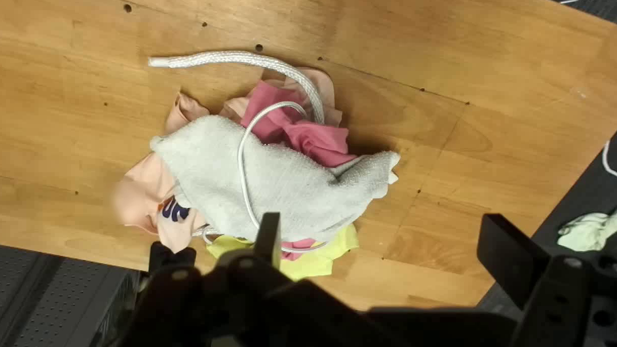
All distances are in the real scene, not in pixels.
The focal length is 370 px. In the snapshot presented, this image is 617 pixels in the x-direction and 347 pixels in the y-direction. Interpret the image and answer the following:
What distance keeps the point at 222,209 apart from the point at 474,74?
376 mm

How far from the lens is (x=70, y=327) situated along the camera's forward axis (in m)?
1.10

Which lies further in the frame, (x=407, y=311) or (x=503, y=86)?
(x=503, y=86)

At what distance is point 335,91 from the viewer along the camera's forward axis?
50.0 centimetres

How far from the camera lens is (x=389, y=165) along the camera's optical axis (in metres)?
0.50

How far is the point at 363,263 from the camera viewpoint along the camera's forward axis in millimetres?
670

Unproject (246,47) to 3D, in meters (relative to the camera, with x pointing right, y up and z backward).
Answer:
(-0.077, 0.159, -0.469)

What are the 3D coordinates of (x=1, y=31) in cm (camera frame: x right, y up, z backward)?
(-37.6, 17.5, -45.9)

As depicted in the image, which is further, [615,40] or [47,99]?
[47,99]

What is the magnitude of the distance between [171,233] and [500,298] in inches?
74.79

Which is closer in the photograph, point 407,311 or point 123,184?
point 407,311

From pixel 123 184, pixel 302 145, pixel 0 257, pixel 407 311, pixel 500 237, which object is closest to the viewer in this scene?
pixel 407 311

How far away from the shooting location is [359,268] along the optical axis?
67.6 centimetres

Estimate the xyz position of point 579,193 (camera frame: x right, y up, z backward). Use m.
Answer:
(1.214, -0.091, -1.657)

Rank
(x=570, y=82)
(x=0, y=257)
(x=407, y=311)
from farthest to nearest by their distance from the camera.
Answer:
(x=0, y=257) → (x=570, y=82) → (x=407, y=311)

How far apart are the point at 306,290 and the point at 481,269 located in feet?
2.25

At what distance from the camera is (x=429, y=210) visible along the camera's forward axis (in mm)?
608

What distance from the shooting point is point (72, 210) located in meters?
0.60

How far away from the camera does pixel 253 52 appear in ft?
1.55

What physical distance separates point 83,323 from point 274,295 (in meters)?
1.30

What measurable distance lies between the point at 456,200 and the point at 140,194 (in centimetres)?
48.7

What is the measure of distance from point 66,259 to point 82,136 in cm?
97.3

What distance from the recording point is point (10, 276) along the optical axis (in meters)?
1.09
